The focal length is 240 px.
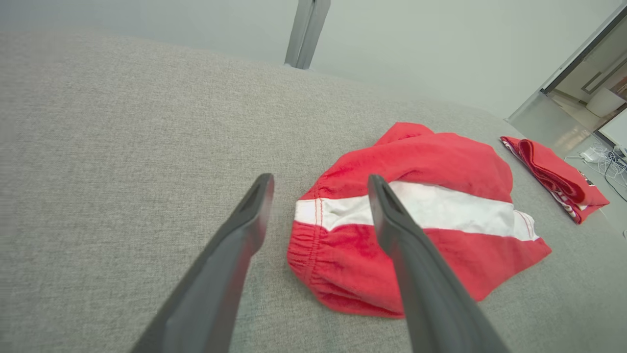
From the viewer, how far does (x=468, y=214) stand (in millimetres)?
190

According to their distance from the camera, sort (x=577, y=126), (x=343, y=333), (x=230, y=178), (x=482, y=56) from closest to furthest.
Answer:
(x=343, y=333), (x=230, y=178), (x=482, y=56), (x=577, y=126)

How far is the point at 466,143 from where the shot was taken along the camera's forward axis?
0.739 feet

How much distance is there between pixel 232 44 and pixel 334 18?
267 mm

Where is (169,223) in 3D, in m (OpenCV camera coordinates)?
(-0.095, 0.036, 0.156)

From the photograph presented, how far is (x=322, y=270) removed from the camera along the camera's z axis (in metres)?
0.138

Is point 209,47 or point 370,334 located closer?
point 370,334

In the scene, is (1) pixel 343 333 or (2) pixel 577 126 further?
(2) pixel 577 126

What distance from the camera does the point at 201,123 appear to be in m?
0.221

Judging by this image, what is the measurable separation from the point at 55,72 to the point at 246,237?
0.285 metres

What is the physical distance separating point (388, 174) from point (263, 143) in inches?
4.72

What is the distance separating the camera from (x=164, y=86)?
24.2 cm

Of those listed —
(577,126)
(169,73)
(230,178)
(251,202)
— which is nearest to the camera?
(251,202)

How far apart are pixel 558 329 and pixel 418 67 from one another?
73.4 cm

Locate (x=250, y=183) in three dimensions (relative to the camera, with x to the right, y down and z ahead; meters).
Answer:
(-0.052, 0.012, 0.195)

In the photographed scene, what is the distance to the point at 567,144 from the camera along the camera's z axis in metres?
2.000

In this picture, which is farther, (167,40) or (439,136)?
(167,40)

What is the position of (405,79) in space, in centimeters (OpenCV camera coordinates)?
(30.2, -29.4, 78.2)

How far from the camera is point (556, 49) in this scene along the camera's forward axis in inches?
31.50

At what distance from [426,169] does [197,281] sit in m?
0.167

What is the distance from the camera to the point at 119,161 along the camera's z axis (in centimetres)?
17.2

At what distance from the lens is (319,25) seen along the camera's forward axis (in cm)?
61.1

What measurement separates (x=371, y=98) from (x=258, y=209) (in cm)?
34.8
